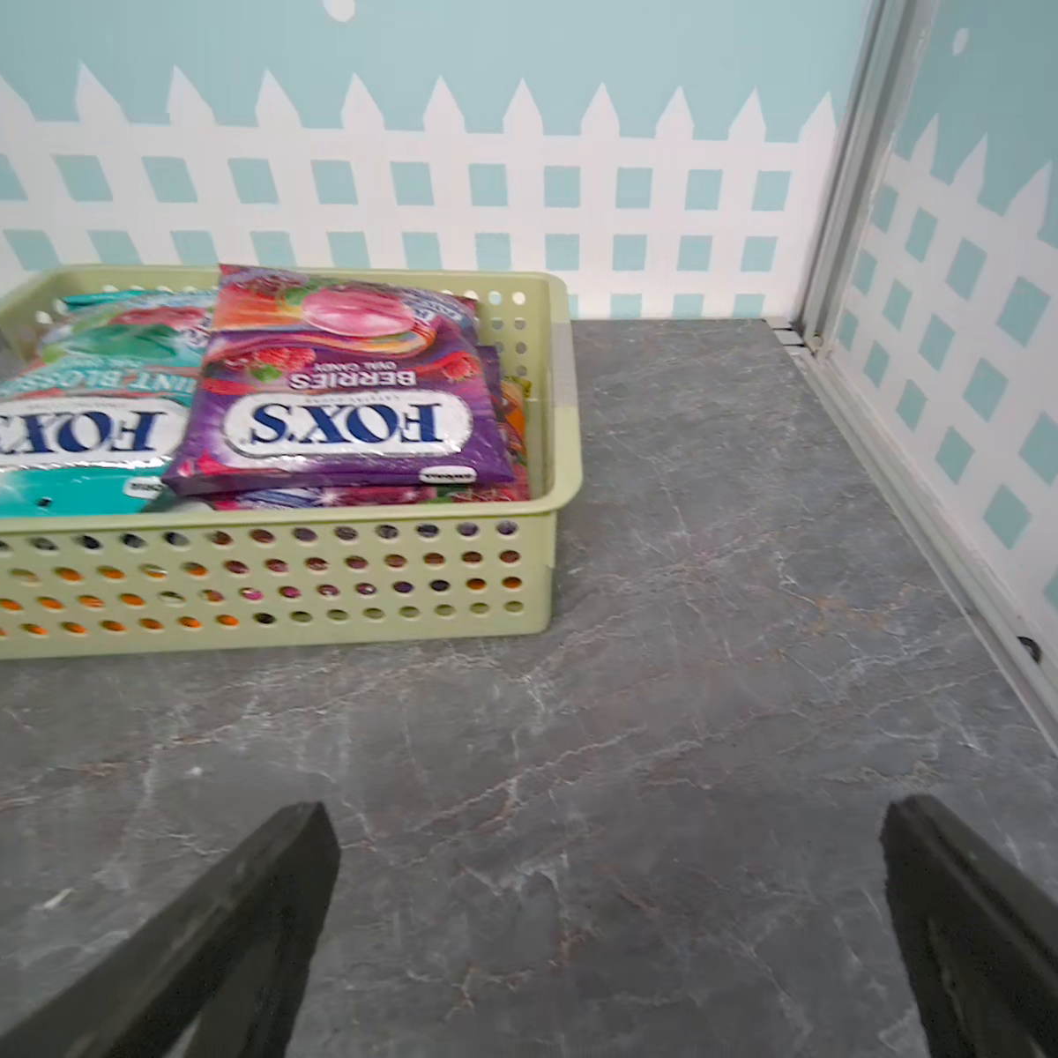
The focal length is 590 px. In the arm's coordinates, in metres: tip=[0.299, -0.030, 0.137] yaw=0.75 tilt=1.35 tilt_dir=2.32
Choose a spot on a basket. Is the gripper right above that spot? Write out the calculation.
Basket: pixel (435, 570)
Where the gripper would land: (590, 1054)
Error right in the image ≈ -0.069 m
Error up in the image ≈ 0.131 m
Image right, in the arm's axes = (cos(yaw), sin(yaw)) = (cos(0.75), sin(0.75)) = (0.732, 0.682)
Image up, in the arm's axes = (-sin(yaw), cos(yaw)) = (-0.682, 0.732)
Move = error right × image right + error up × image up = -0.069 × (0.732, 0.682) + 0.131 × (-0.682, 0.732) = (-0.140, 0.049) m
Target = tip + move = (0.299, -0.030) + (-0.140, 0.049) = (0.159, 0.019) m
Distance to move = √((-0.140)² + 0.049²) = 0.148 m
Lined up (within 0.02 m)? 0.148 ≥ 0.02, so no
